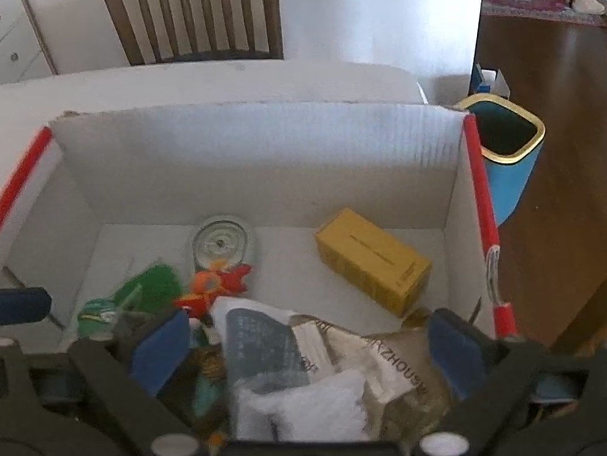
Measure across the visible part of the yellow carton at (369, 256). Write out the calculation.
True size ≈ 7.3 cm
Edges: (325, 225), (420, 293)
Size in the image = √((420 - 325)² + (293 - 225)²) = 117 px
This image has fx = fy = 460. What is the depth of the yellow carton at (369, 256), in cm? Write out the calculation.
Depth = focal length × true size / size in the image = 460 × 7.3 / 117 = 28.7 cm
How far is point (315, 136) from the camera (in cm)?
27.0
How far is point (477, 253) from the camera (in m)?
0.21
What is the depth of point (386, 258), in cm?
27.2
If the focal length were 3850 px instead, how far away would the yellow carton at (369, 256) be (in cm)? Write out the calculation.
Depth = focal length × true size / size in the image = 3850 × 7.3 / 117 = 240.2 cm
